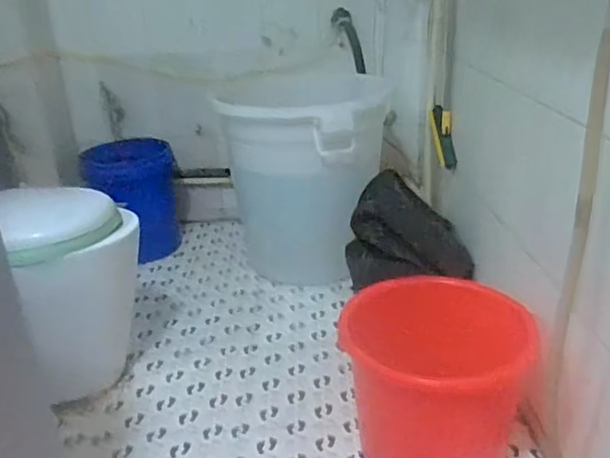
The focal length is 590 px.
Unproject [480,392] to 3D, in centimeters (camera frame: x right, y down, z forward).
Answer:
(31.5, 29.4, 106.1)

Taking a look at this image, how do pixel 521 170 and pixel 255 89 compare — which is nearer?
pixel 521 170

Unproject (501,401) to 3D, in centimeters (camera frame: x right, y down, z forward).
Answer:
(35.0, 30.8, 105.4)

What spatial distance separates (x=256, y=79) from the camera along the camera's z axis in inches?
75.39

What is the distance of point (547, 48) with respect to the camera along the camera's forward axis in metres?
1.48

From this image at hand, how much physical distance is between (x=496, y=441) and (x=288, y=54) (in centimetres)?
140.5

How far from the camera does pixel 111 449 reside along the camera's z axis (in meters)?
1.19

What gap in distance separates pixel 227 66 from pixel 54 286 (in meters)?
1.11

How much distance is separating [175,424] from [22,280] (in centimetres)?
43.3

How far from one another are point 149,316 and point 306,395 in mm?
547

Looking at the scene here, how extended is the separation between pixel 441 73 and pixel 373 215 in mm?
457

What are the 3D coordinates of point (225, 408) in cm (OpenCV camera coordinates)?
(-17.4, 39.2, 128.9)

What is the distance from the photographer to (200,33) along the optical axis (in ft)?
6.67

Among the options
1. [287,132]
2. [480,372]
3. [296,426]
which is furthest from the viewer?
[287,132]

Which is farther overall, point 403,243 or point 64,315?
point 403,243

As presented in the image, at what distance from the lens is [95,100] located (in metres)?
1.97

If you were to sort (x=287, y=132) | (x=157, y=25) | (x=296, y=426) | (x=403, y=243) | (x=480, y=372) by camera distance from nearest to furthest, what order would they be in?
1. (x=480, y=372)
2. (x=296, y=426)
3. (x=403, y=243)
4. (x=287, y=132)
5. (x=157, y=25)

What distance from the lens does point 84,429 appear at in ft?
4.07

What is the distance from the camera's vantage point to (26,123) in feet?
6.01

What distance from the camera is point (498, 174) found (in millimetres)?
1397

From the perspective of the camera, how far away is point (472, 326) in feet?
3.47

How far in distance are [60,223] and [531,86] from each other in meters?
1.21

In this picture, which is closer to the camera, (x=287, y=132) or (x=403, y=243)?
(x=403, y=243)
